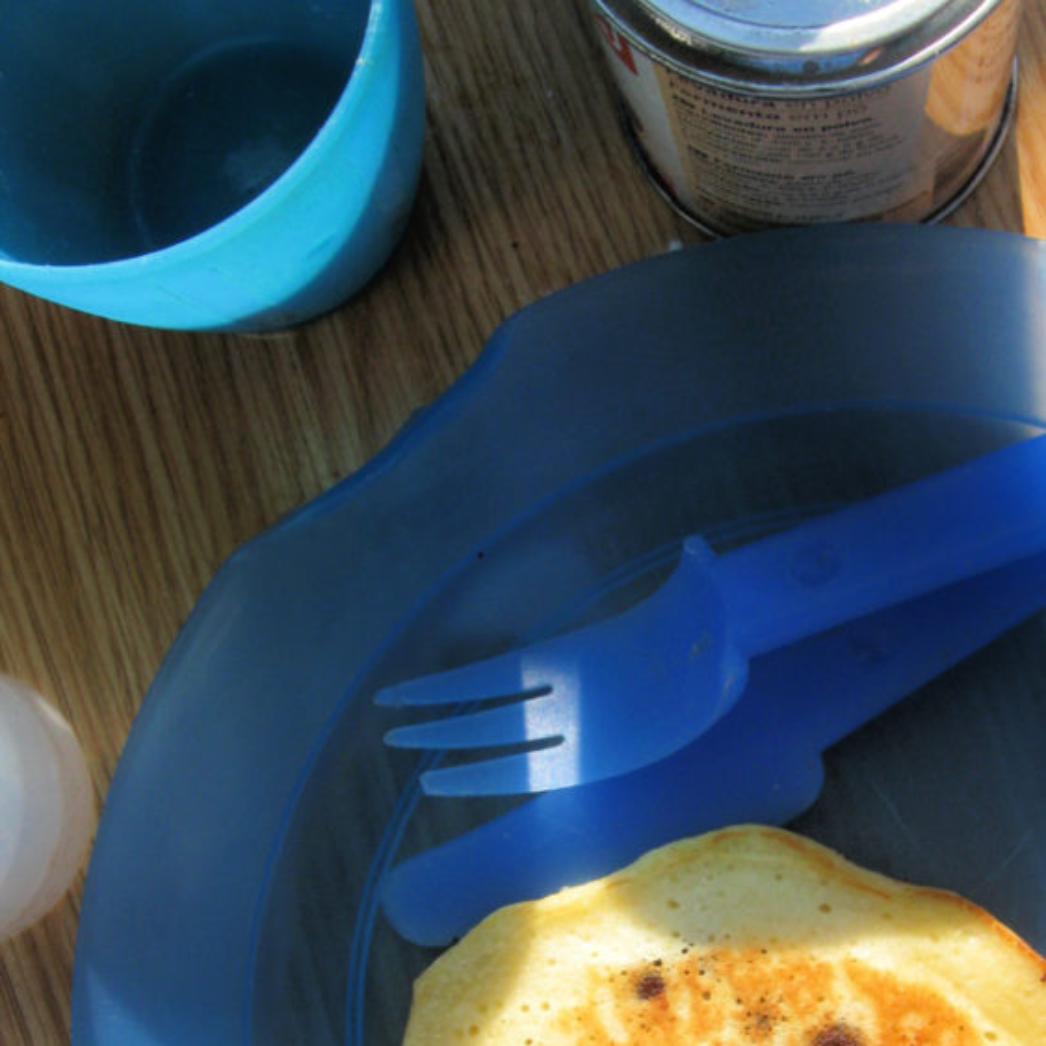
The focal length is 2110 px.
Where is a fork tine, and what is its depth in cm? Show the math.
Location: (483, 727)
Endpoints: (381, 740), (558, 718)
Apparent size = √((558 - 381)² + (740 - 718)²) = 178 px
True size ≈ 2.9 cm
Distance = focal length × true size / apparent size = 2110 × 2.9 / 178 = 34.4 cm
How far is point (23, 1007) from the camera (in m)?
0.361
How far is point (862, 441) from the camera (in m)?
0.349
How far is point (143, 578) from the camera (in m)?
0.359
